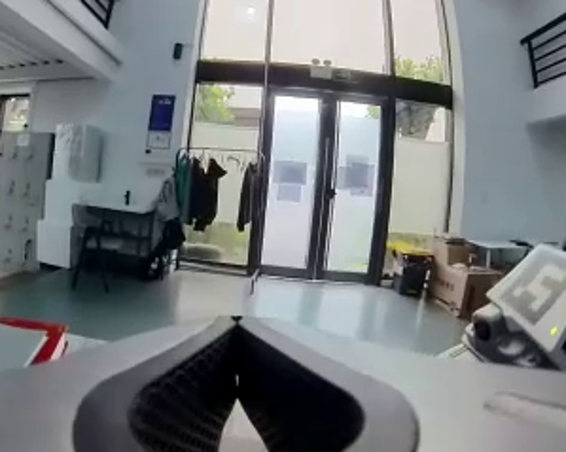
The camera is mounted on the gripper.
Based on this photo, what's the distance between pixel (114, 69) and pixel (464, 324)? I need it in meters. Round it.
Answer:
around 4.8 m
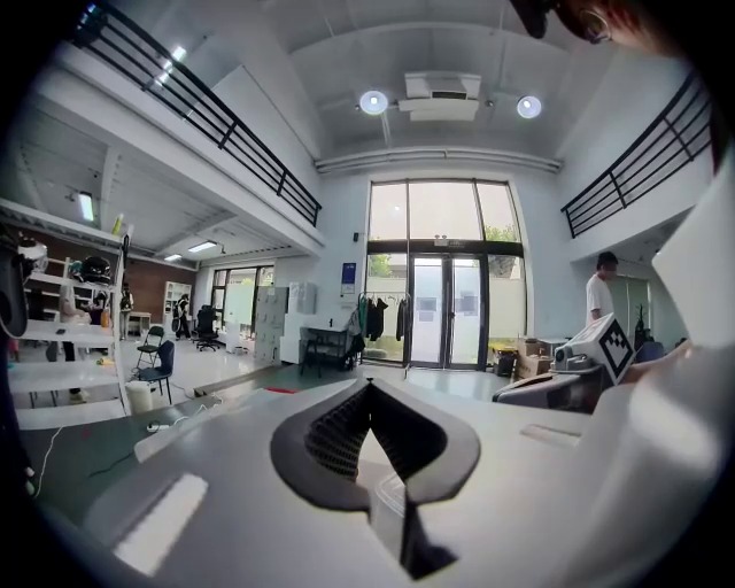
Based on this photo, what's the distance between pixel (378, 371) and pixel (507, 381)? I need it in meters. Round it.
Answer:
around 2.3 m
